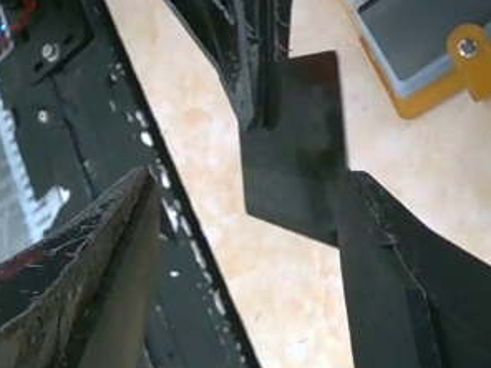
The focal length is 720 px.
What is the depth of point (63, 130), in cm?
53.8
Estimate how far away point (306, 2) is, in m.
0.458
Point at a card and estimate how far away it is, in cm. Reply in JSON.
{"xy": [296, 145], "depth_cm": 22.1}
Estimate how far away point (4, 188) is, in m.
0.561
